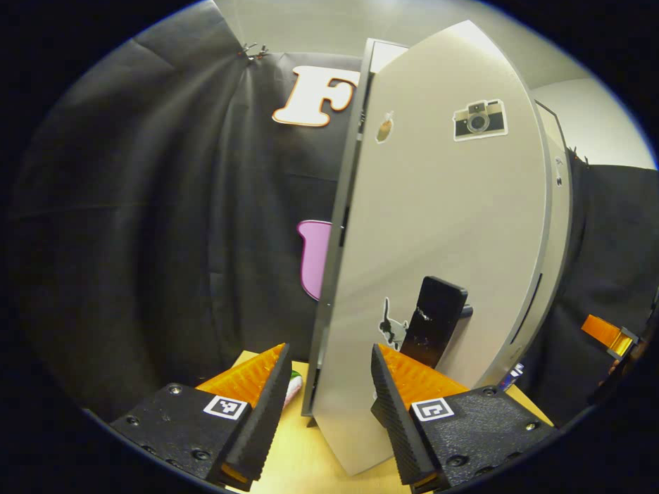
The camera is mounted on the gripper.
**Which one is more in the foreground, pixel x=196, y=302 or pixel x=344, y=263?**
pixel x=344, y=263

**Find the distance between pixel x=325, y=104 and the camera. (in cm) Round it. Number only.**
59

**Is pixel x=205, y=125 nearer than 90 centimetres to the camera or not?**
Yes

**depth from camera for pixel x=148, y=196
(in cm) Round it. Number only.**
37

**Q: distance between pixel x=325, y=104 and pixel x=305, y=160? (in cm) Round it. Number only.**
24

